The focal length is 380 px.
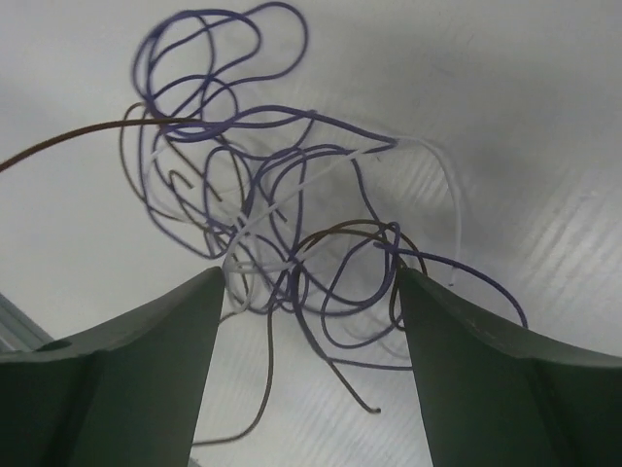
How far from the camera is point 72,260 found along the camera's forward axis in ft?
0.872

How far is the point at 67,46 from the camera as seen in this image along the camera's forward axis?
9.32 inches

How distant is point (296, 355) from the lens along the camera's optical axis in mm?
206

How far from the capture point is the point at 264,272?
0.206m

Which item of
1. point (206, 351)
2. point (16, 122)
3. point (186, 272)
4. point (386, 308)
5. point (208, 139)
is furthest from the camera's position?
point (16, 122)

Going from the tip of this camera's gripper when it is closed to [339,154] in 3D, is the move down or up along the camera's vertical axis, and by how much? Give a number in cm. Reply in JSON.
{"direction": "up", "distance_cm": 5.7}

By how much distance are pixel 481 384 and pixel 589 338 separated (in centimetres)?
10.4

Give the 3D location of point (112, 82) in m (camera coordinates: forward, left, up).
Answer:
(0.227, 0.121, 0.094)

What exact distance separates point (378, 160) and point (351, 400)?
0.403ft

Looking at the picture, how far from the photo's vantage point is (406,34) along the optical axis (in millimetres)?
161

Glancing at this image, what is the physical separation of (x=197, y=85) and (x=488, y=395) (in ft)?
0.650

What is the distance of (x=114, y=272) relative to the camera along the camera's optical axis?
251 millimetres

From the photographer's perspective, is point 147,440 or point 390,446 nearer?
point 147,440

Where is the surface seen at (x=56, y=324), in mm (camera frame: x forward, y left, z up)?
(284, 193, -65)

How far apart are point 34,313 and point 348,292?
0.851 feet

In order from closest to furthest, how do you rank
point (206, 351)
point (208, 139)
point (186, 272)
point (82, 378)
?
point (82, 378)
point (206, 351)
point (208, 139)
point (186, 272)

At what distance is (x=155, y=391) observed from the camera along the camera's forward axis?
3.50 inches

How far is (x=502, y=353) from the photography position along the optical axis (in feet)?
0.234

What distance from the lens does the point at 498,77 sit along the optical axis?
150 millimetres

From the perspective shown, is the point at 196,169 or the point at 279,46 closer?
the point at 279,46

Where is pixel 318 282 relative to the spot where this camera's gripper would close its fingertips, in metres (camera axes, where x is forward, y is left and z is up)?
(0.045, -0.004, -0.005)

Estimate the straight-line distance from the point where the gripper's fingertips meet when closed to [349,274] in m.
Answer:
0.042

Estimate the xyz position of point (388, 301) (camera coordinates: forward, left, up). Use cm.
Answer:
(18.1, -3.6, -3.0)

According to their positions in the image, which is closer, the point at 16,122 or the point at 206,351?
the point at 206,351

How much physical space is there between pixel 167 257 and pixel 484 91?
190 millimetres

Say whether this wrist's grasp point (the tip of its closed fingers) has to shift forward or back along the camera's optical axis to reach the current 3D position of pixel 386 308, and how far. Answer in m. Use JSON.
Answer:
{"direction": "forward", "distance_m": 0.033}

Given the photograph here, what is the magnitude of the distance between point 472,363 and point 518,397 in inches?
0.74
